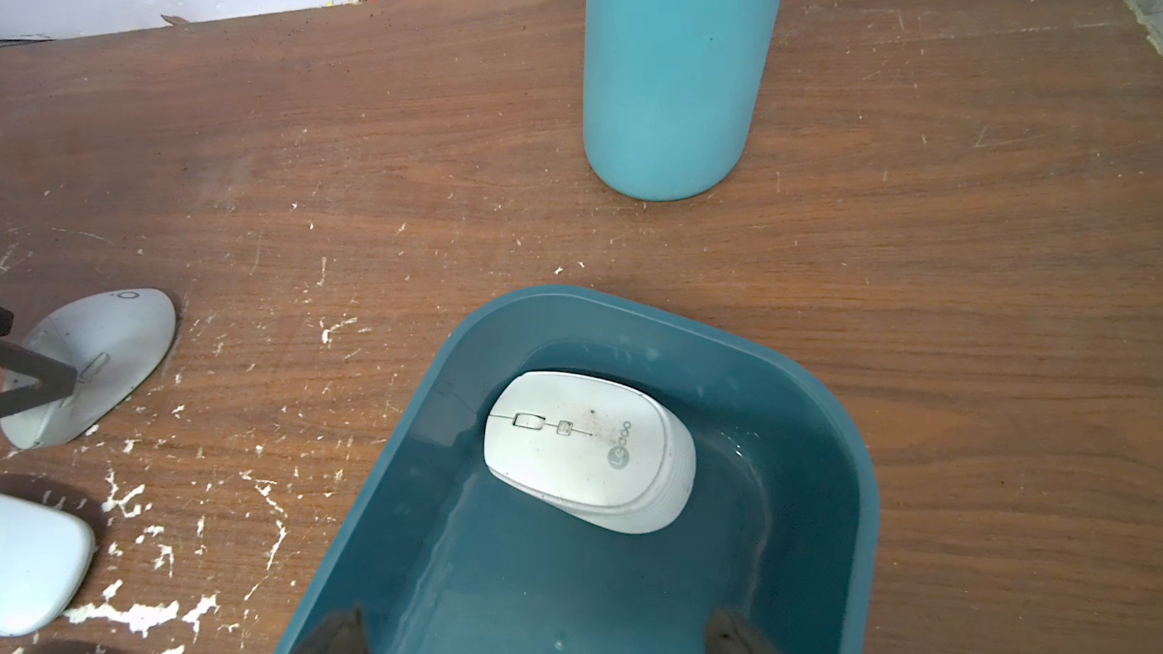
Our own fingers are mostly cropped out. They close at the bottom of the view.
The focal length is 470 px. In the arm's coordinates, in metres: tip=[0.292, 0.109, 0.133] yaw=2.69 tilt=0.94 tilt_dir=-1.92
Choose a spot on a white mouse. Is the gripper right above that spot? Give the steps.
White mouse: pixel (582, 443)
Going straight down, the gripper lands at: (566, 636)
Error right in the picture ≈ 0.010 m
Error up in the picture ≈ 0.071 m
Picture right, in the arm's axes = (cos(yaw), sin(yaw)) = (cos(2.69), sin(2.69)) = (-0.900, 0.436)
Picture up, in the arm's axes = (-sin(yaw), cos(yaw)) = (-0.436, -0.900)
Move = error right × picture right + error up × picture up = 0.010 × (-0.900, 0.436) + 0.071 × (-0.436, -0.900) = (-0.040, -0.060) m
Target = tip + move = (0.292, 0.109) + (-0.040, -0.060) = (0.252, 0.049) m
Distance to move = √((-0.040)² + (-0.060)²) = 0.072 m
Lined up (within 0.02 m)? 0.072 ≥ 0.02, so no
